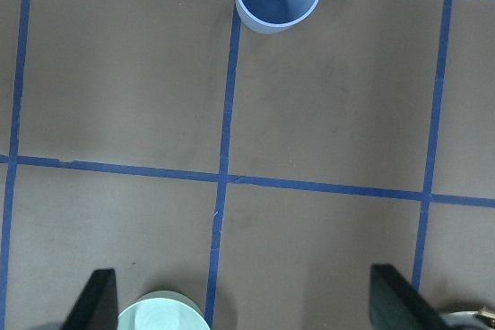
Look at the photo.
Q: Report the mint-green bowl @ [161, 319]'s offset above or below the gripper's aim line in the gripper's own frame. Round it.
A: Go 20 centimeters down.
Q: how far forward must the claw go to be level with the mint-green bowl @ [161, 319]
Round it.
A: 31 centimeters from the fingertips.
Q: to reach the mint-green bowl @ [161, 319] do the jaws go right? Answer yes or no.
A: No
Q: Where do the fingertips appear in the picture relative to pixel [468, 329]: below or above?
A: The fingertips appear above pixel [468, 329] in the picture.
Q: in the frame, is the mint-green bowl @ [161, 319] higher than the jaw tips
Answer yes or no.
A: No.
